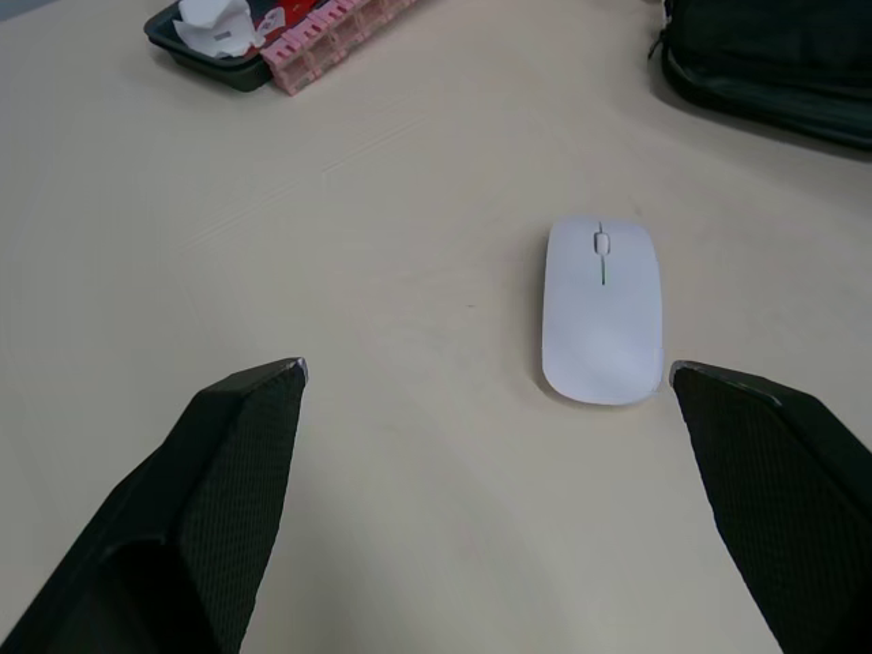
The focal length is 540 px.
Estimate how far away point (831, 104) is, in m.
0.309
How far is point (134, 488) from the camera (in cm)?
6.1
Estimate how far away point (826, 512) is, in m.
0.062
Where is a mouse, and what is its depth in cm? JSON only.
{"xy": [602, 312], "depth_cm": 26.4}
